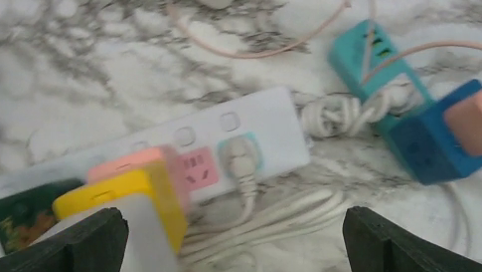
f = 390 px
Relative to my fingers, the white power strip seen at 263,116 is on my right.
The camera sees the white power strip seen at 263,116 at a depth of 0.349 m.
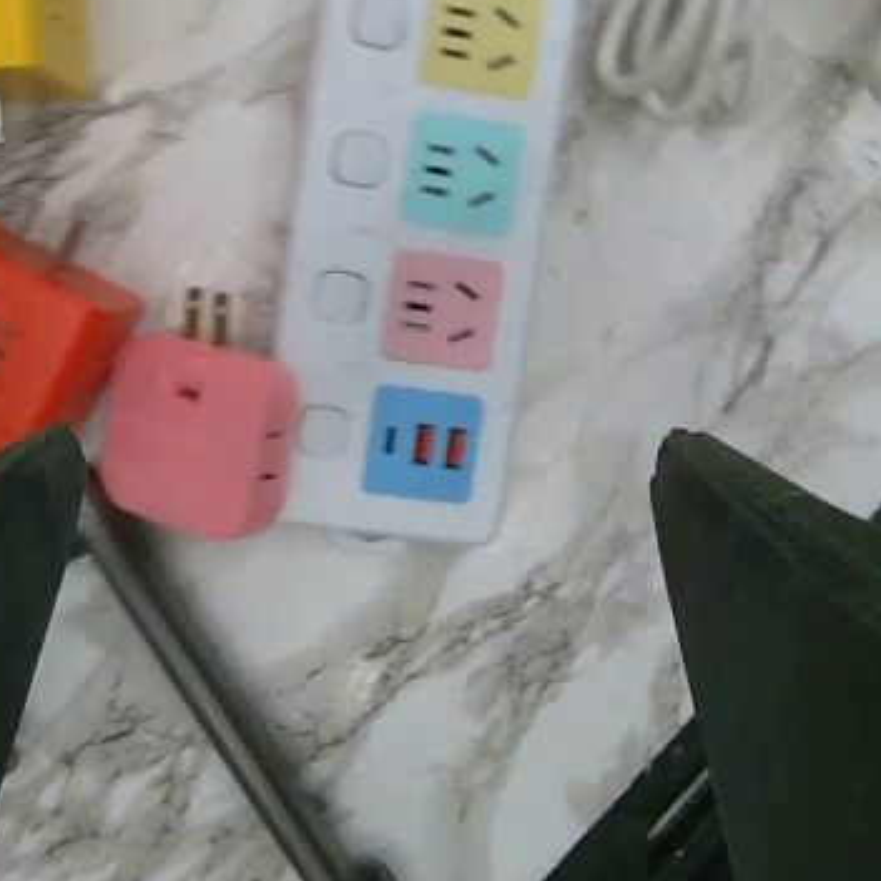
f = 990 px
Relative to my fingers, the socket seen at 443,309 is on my right.
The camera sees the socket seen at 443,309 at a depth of 0.303 m.
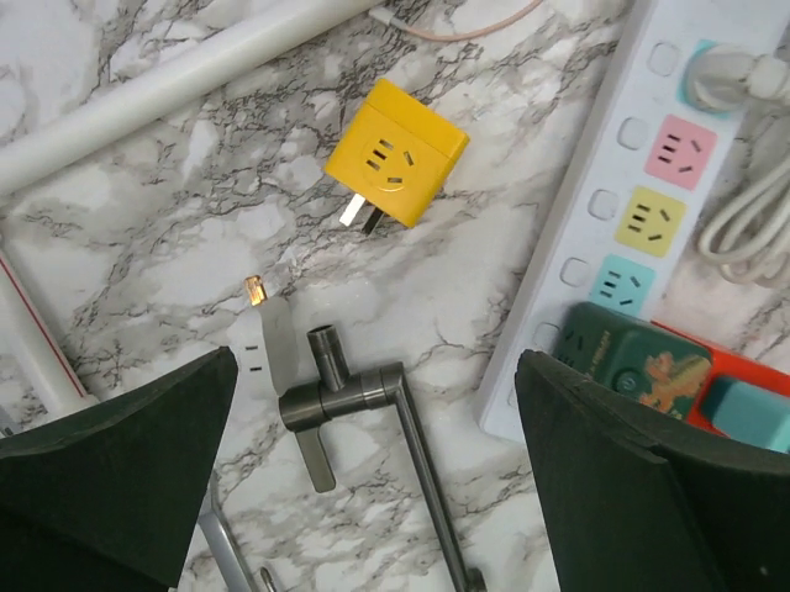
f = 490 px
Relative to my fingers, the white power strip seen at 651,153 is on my right.
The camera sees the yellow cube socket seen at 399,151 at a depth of 0.258 m.
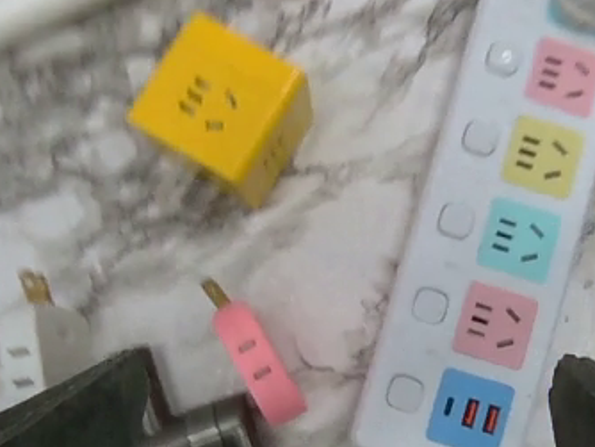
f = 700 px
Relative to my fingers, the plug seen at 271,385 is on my left.
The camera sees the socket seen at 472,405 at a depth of 0.321 m.
